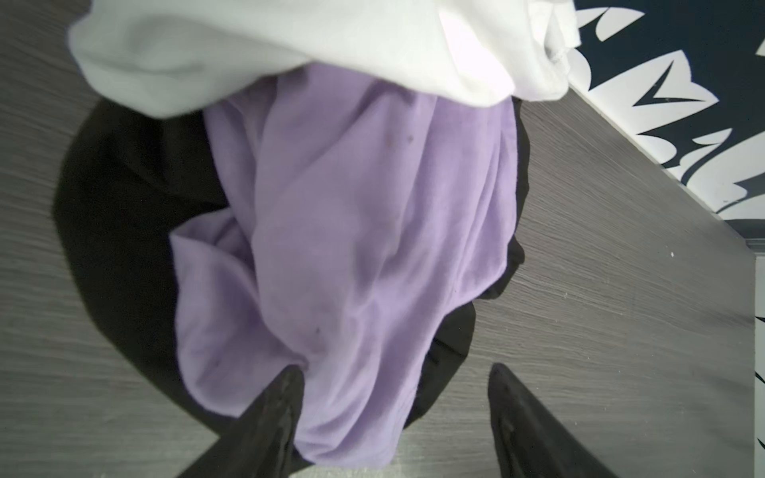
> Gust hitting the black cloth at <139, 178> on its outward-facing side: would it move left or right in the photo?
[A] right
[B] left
[A] right
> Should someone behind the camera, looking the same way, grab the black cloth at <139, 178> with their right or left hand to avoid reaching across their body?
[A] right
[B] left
[B] left
